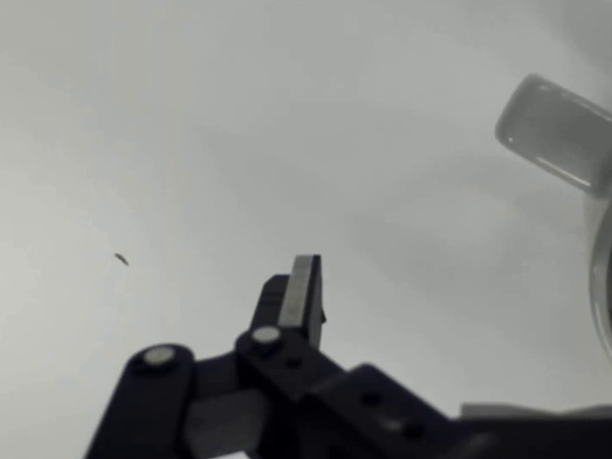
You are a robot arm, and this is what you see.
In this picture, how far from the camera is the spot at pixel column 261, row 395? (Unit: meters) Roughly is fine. around 0.11 meters
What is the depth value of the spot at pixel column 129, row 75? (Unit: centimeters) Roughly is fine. around 26 centimeters
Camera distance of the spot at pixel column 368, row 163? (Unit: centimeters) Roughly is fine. around 24 centimeters
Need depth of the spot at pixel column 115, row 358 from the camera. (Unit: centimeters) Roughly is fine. around 30 centimeters
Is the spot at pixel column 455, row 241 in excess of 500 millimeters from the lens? no
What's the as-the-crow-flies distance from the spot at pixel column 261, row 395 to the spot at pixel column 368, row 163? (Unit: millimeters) around 146 millimeters
